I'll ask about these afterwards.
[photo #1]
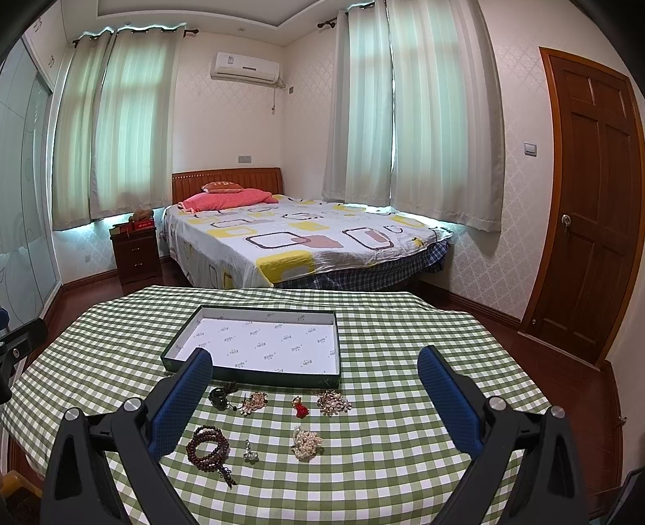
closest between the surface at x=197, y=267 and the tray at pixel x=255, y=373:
the tray at pixel x=255, y=373
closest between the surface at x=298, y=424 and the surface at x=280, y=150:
the surface at x=298, y=424
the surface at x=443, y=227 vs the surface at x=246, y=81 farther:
the surface at x=246, y=81
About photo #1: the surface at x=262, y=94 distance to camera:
2.64 m
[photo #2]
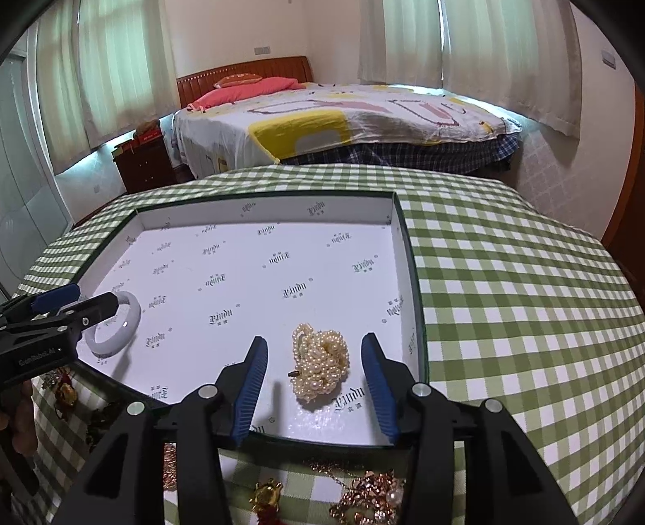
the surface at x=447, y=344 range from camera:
0.15 m
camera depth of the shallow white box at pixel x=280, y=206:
0.25 m
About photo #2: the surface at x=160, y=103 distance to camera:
1.56 m
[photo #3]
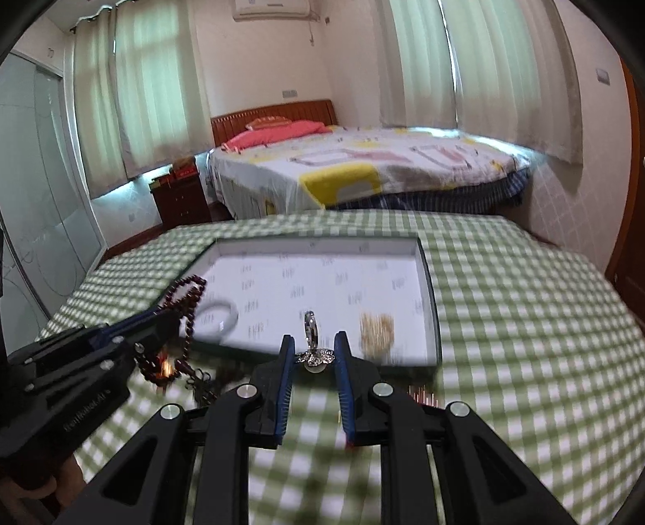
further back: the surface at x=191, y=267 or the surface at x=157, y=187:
the surface at x=157, y=187
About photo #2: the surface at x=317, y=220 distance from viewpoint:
0.26 m
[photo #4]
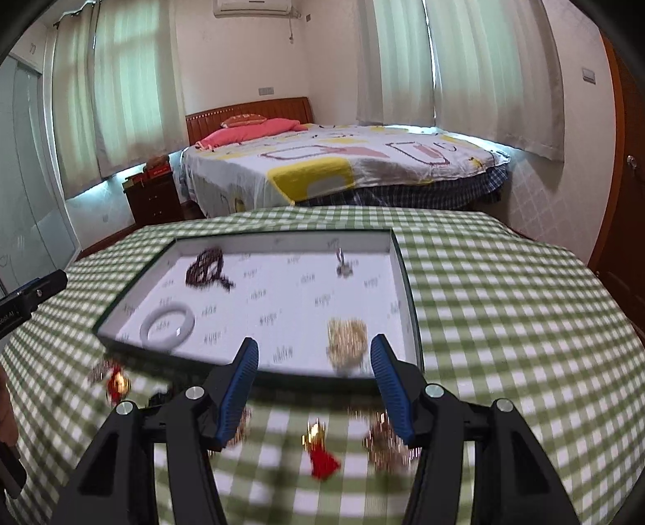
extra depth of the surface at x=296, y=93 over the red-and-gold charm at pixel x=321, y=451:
2.33 m
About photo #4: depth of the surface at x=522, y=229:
1.24 m
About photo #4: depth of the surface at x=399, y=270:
0.26 m
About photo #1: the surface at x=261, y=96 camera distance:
2.64 m
